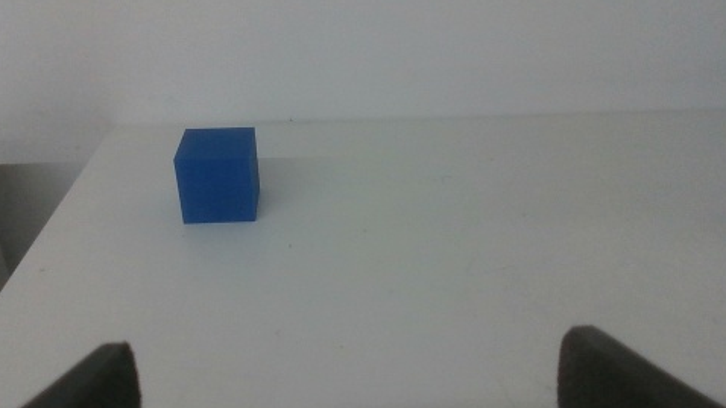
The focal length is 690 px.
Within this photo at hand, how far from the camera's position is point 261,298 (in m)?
0.414

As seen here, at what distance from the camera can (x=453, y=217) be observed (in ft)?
1.619

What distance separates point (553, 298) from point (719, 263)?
0.114 m

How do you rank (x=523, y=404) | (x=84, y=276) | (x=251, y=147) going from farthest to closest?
(x=251, y=147) > (x=84, y=276) > (x=523, y=404)

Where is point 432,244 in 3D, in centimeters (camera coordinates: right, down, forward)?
(4.6, 2.8, 46.2)

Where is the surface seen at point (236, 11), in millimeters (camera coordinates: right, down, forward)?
(-112, -170, 605)

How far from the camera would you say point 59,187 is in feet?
2.257

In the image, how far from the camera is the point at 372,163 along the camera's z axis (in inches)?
22.66

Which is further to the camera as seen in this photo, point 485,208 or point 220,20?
point 220,20

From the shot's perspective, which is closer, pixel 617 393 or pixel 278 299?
pixel 617 393

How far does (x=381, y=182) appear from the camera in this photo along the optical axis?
0.544 m

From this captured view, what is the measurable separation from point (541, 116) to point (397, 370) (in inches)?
14.76

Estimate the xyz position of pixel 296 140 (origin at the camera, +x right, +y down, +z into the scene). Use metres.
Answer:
(-0.060, -0.058, 0.621)

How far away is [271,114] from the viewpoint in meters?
0.653

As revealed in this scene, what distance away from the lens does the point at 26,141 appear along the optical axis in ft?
2.174

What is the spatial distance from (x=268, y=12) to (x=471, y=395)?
39.8 centimetres

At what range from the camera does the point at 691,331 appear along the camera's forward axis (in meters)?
0.380

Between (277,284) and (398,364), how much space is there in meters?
0.103

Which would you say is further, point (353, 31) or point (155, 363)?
point (353, 31)

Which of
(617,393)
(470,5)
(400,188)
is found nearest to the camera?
(617,393)

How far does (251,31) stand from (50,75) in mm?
192

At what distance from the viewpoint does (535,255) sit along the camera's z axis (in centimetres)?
44.8

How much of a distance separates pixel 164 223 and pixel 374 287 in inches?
6.75
